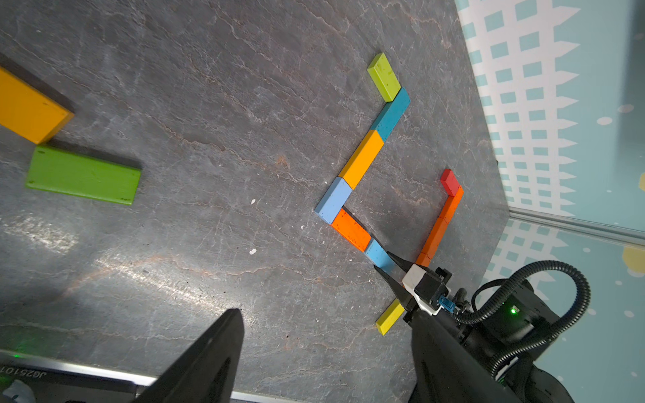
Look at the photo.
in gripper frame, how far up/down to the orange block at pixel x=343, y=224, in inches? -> Go 4.1 inches down.
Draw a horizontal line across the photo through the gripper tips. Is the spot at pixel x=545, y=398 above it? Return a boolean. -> False.
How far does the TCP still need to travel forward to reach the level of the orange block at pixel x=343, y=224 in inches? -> 8.8 inches more.
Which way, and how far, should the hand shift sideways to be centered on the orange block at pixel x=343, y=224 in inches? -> My estimate is 1.1 inches right.
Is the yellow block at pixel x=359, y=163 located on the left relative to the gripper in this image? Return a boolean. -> False
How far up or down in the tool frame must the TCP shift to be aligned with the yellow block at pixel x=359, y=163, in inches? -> Move 0.9 inches down.
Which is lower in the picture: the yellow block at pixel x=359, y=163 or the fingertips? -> In the picture, the fingertips appear lower than the yellow block at pixel x=359, y=163.
